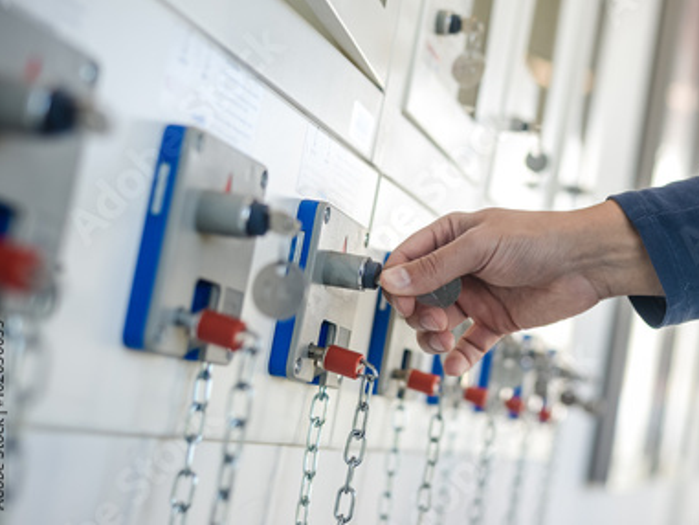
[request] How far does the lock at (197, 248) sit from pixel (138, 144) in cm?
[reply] roughly 6 cm
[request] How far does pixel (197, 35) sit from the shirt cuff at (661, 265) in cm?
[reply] roughly 37 cm
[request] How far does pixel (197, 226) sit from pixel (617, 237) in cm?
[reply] roughly 34 cm
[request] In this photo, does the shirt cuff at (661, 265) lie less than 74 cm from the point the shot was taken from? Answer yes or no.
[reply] No
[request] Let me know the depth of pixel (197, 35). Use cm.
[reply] That's 72 cm.
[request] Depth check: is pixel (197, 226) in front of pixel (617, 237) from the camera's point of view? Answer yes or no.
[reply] Yes
